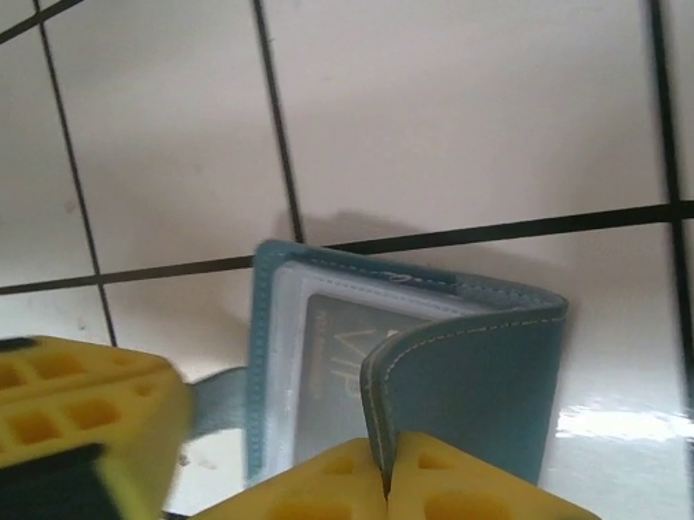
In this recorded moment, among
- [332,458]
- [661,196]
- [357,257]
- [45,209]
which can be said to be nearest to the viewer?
[332,458]

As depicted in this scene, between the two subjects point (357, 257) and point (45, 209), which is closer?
point (357, 257)

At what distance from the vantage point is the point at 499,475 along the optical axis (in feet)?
0.240

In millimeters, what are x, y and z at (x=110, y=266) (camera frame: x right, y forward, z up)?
(-91, 213, -3)

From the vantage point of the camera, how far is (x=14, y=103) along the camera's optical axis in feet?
0.740

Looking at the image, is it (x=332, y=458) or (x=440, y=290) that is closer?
(x=332, y=458)

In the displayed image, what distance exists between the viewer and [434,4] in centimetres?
13.2

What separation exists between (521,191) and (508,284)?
0.023 m

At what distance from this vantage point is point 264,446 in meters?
0.149

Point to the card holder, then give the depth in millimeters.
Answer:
(484, 377), 117 millimeters

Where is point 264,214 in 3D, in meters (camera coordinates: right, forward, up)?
(-0.026, 0.170, 0.014)

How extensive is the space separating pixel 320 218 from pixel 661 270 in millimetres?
90

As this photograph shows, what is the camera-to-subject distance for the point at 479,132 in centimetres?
13.2

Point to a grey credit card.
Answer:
(335, 360)

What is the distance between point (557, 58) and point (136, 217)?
151 mm

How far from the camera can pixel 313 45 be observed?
5.96 inches

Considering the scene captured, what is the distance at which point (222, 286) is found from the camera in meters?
0.185

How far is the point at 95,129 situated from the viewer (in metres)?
0.204
